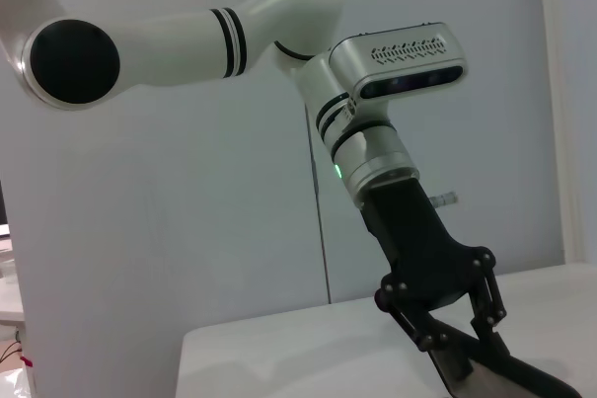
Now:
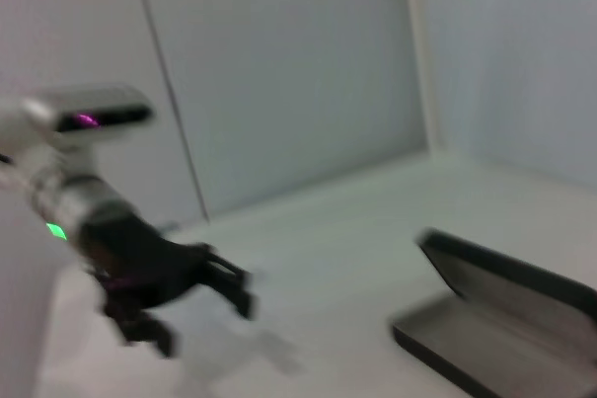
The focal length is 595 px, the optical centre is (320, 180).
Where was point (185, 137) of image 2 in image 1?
[318, 218]
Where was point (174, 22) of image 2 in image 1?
hidden
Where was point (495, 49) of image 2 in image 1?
out of view
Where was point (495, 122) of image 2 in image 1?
out of view
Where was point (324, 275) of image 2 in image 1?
hidden
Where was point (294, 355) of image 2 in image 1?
out of view
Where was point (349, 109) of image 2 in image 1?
[484, 212]
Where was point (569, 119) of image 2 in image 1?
out of view
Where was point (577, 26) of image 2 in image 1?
out of view
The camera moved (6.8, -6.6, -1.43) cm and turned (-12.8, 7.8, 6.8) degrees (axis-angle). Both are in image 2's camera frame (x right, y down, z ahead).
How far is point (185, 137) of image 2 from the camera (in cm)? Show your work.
Same point in image 1: (318, 218)
Lens distortion: small
Corrected for the turn = (318, 218) rotated by (12.8, -7.8, -6.8) degrees = (232, 89)
Disparity in y = 89 − 137 = -48 px
Pixels from centre = 89 − 180 = -91 px
Depth = (focal length × move down − pixels from centre × move ahead) ÷ disparity = (595 × (-6.6) − (-91) × (-1.43)) ÷ (-48) = (-3927 − 130.13) ÷ (-48) = -4057.13 ÷ (-48) = 84.5 cm
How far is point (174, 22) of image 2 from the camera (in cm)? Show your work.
Same point in image 1: hidden, so can't triangulate
Depth ≈ 78.2 cm
